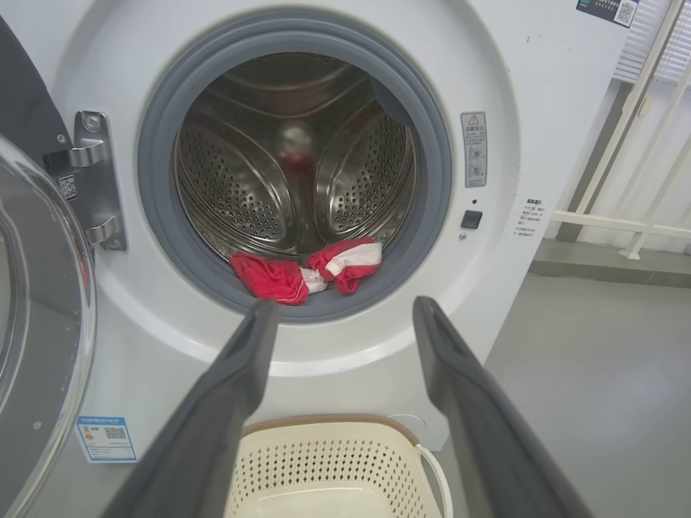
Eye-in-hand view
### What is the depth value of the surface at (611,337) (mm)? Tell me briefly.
Roughly 1075 mm from the viewpoint.

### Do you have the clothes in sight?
yes

